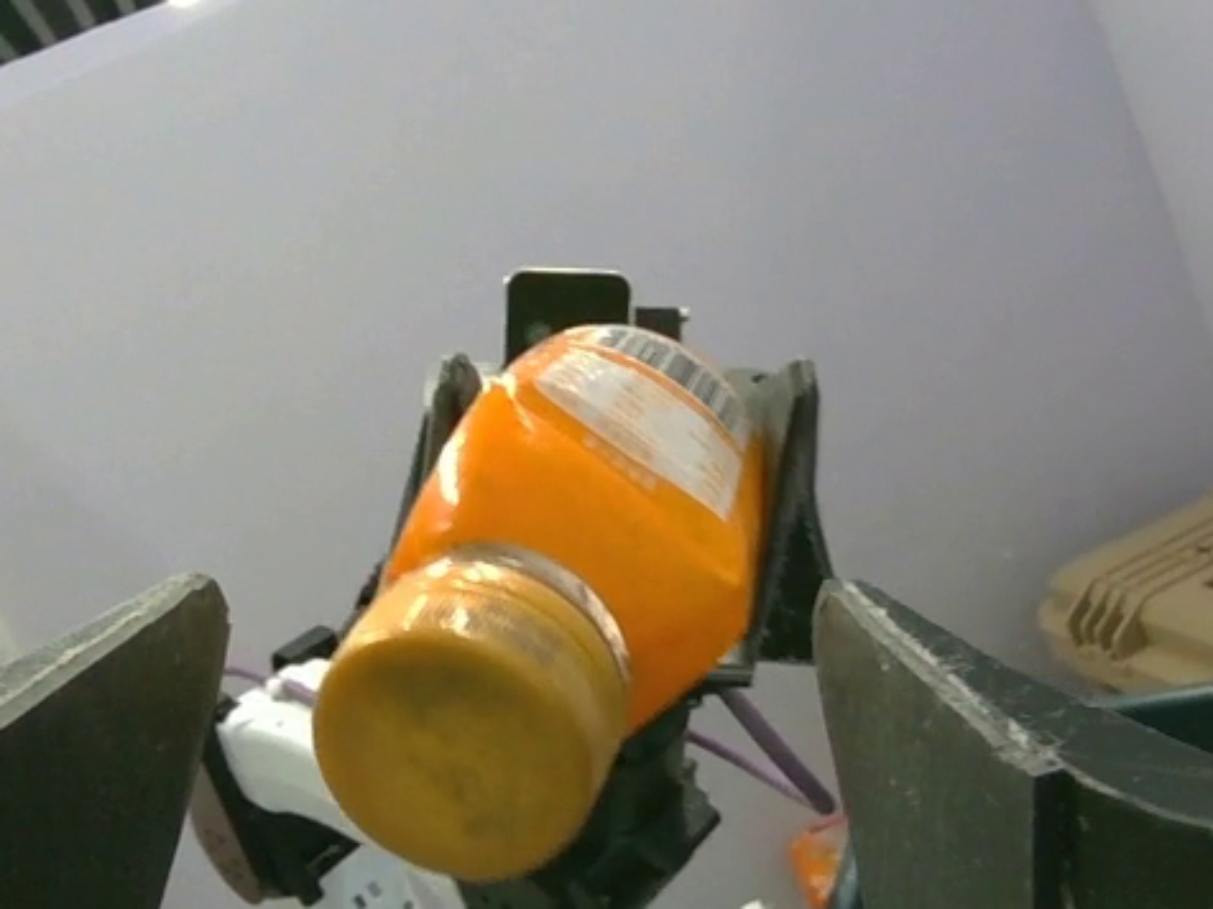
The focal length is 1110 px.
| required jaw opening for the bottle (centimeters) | 5.1 |
